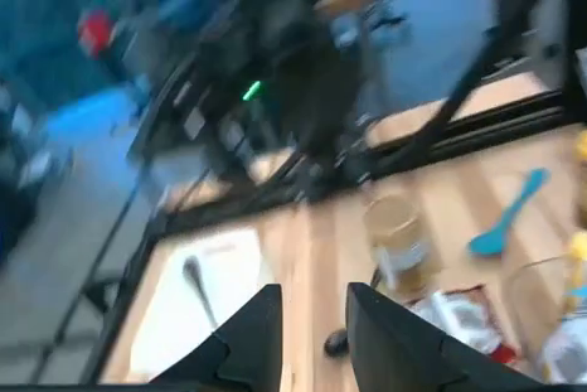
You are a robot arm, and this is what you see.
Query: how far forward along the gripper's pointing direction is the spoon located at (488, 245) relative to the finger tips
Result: Around 13.6 in to go.
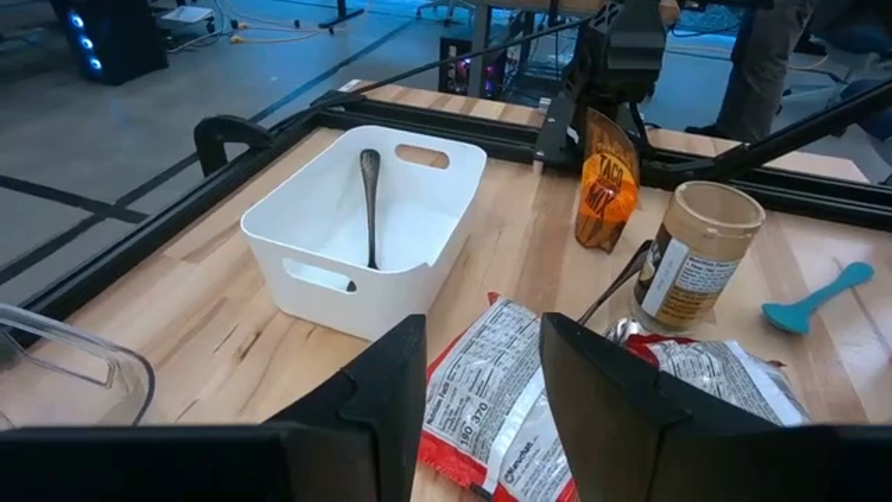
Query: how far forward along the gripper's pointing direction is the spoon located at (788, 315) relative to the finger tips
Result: Around 9.2 in to go.
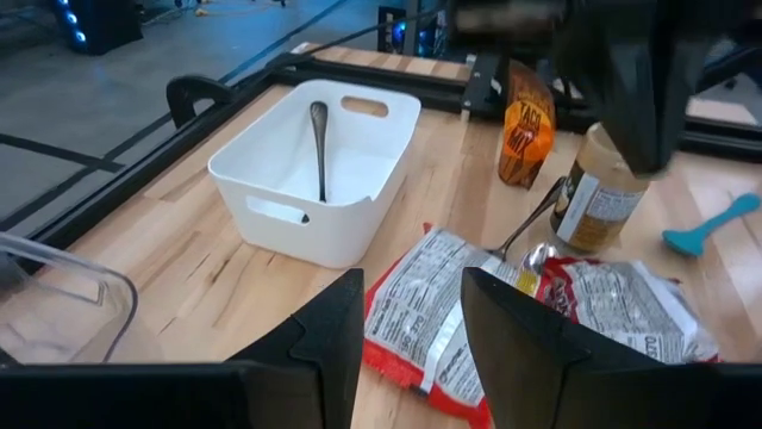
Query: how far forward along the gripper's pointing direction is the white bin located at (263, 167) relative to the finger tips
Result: Around 11.1 in to go.
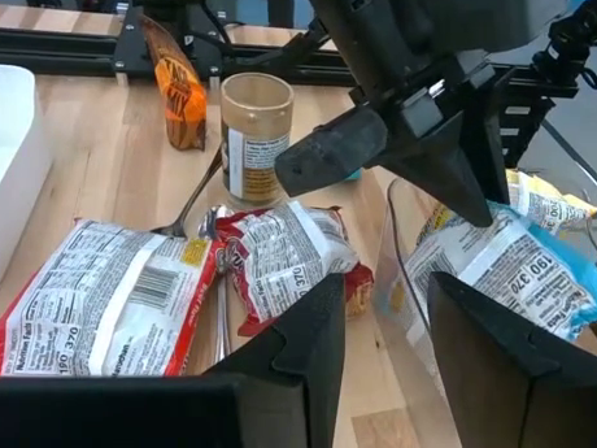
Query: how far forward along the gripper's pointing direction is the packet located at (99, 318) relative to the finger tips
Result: Around 4.6 in to go.
